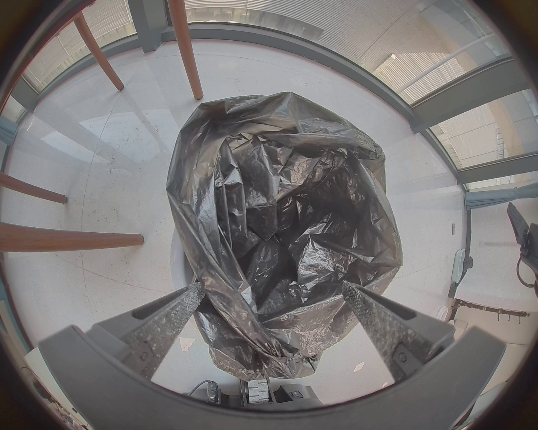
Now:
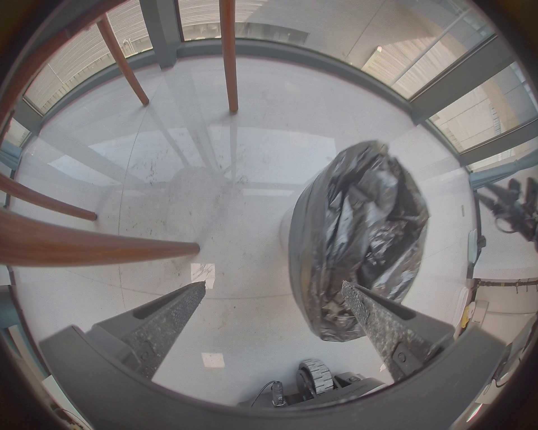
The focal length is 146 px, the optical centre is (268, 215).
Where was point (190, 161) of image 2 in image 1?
[146, 151]
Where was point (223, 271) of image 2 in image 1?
[164, 265]
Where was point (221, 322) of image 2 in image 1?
hidden
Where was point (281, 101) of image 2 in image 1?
[254, 89]
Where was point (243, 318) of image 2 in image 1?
hidden
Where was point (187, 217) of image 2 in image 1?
[136, 207]
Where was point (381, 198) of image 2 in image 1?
moved
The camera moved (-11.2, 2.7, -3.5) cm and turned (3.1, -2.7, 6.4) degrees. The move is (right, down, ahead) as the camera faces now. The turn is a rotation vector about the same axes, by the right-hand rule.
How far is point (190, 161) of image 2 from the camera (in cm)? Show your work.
Match in image 1: (146, 151)
Lens distortion: too large to triangulate
Depth ~ 35.2 cm
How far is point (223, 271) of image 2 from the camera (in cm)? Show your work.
Match in image 1: (164, 265)
Lens distortion: too large to triangulate
Depth ~ 33.8 cm
